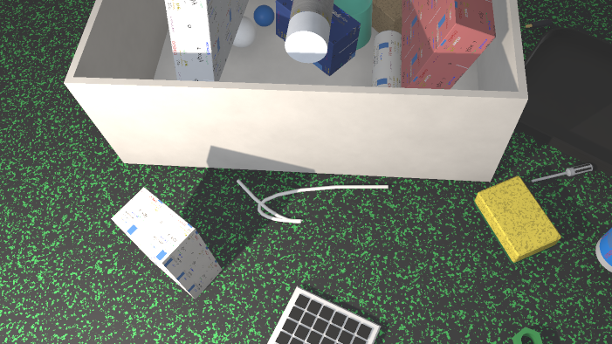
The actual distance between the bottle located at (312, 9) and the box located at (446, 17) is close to 0.185 metres.
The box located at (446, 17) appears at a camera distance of 0.750 metres.
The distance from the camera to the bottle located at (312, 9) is 0.768 metres.
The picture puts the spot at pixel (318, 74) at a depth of 0.985 metres.
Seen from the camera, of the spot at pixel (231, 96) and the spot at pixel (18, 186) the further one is the spot at pixel (18, 186).
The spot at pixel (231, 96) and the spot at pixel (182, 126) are 0.118 metres apart.
